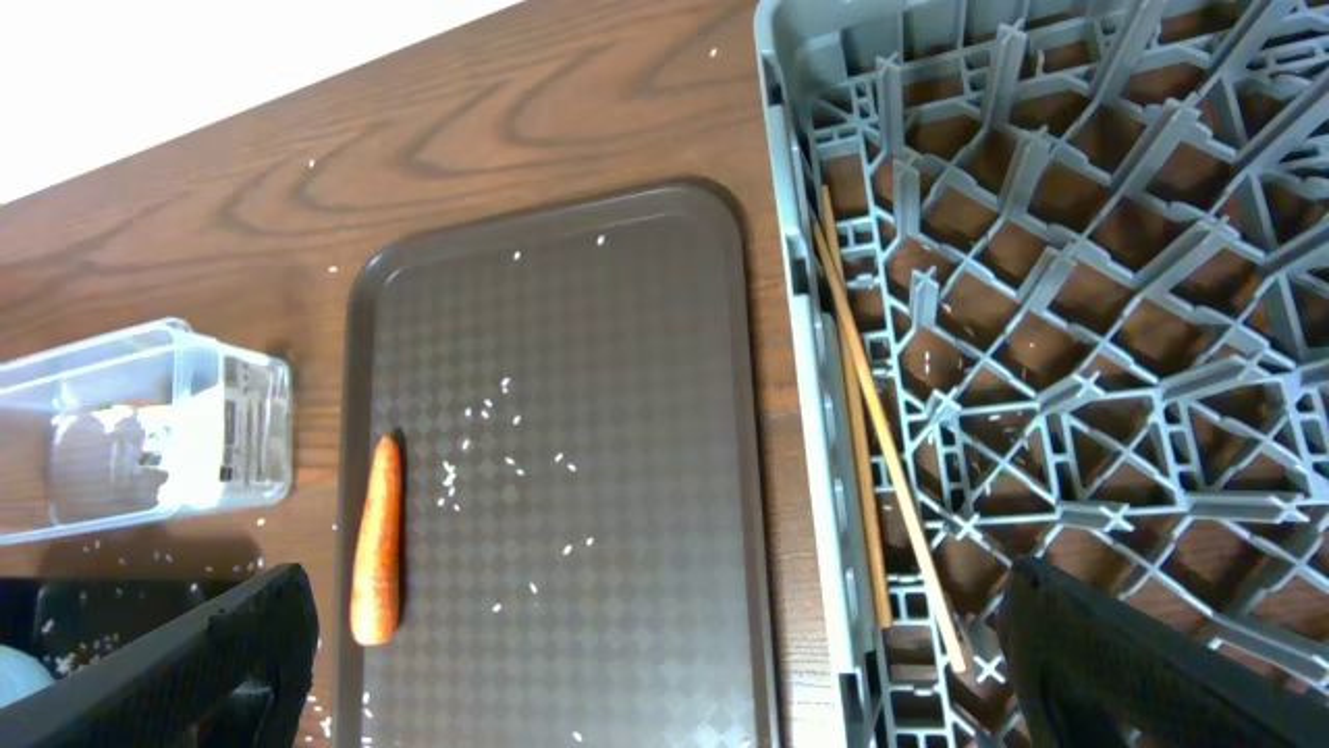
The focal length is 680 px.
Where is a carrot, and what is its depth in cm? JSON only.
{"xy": [376, 574], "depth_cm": 44.4}
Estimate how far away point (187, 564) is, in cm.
53.5
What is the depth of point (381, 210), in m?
0.529
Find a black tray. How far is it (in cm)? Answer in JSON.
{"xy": [578, 302], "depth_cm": 44.9}
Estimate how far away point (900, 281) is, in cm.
38.0
